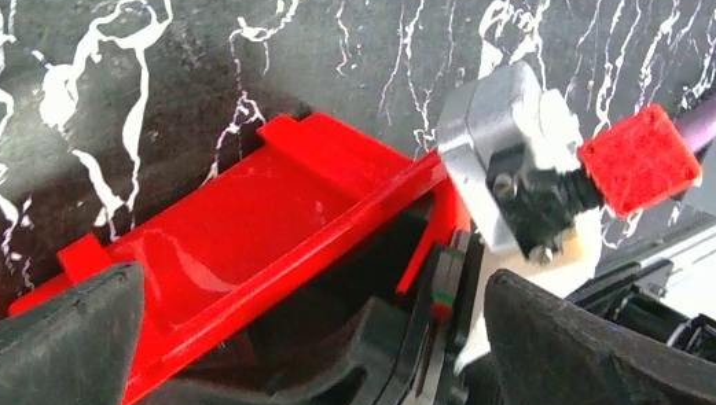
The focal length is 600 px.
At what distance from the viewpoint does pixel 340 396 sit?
17.5 centimetres

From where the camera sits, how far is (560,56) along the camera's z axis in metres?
0.368

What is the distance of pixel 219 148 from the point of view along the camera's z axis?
0.239 meters

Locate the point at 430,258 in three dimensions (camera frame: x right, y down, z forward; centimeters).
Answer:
(2.2, 1.7, 18.5)

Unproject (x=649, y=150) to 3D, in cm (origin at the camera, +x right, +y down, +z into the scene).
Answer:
(5.9, -1.1, 12.3)

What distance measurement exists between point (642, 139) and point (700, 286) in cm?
77.0

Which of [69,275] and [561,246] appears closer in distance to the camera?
[561,246]

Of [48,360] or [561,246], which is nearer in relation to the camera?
[48,360]

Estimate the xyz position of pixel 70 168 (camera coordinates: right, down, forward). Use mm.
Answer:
(-101, -12, 203)

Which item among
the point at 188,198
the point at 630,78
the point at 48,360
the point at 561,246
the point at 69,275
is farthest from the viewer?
the point at 630,78

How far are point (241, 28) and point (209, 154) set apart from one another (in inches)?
2.01

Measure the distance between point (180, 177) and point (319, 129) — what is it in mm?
59

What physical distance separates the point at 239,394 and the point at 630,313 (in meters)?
0.481

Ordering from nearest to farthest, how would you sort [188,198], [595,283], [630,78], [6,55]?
[6,55], [188,198], [630,78], [595,283]

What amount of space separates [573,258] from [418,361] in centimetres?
4.6

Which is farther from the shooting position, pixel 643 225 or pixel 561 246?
pixel 643 225

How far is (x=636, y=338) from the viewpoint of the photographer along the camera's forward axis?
0.324 ft

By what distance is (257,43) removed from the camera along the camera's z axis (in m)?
0.230

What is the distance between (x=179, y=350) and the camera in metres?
0.167

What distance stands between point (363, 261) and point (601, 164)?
0.104 meters

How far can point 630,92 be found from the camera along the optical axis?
445mm

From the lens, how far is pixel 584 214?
141 mm

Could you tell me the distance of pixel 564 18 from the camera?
1.163ft
